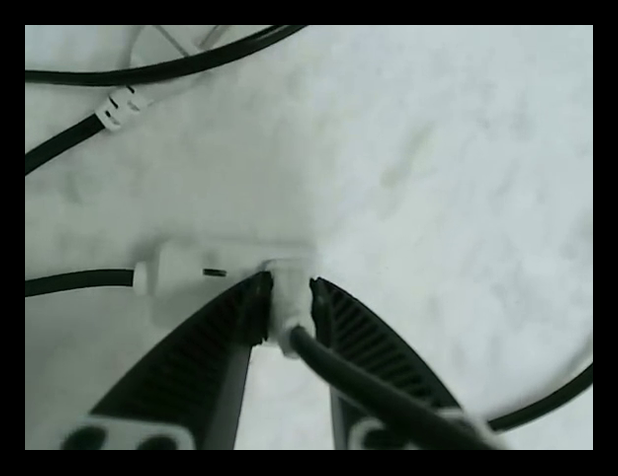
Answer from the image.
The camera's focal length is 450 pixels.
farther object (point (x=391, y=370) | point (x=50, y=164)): point (x=50, y=164)
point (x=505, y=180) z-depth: 14 cm
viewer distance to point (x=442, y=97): 14 cm
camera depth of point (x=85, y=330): 14 cm
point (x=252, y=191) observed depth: 14 cm
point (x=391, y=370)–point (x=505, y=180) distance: 8 cm
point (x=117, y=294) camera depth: 14 cm
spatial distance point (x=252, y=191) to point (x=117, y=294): 5 cm
